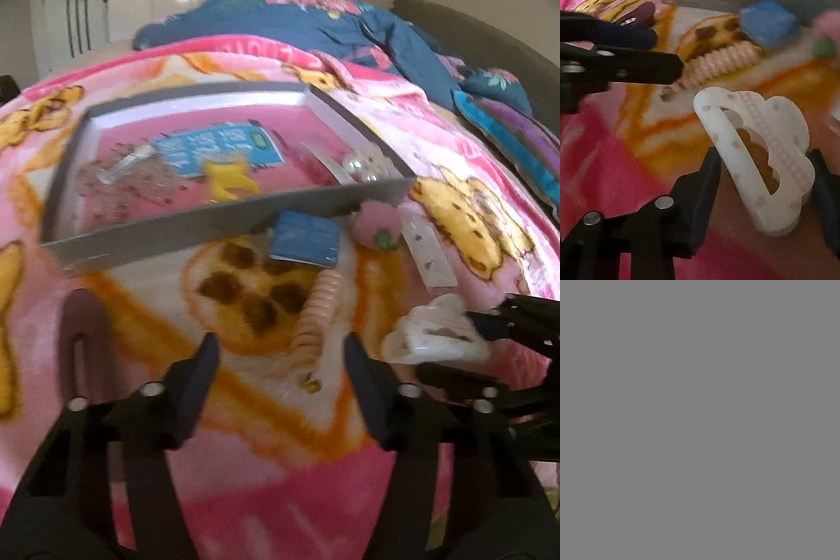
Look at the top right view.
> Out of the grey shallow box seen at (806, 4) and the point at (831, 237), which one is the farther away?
The grey shallow box seen at (806, 4) is deeper.
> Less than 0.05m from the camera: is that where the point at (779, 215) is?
no
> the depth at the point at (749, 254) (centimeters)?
Its depth is about 11cm.
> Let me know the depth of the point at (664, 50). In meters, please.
I'd estimate 0.22m.
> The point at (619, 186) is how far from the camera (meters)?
About 0.16m.
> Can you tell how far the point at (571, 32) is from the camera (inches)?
6in.
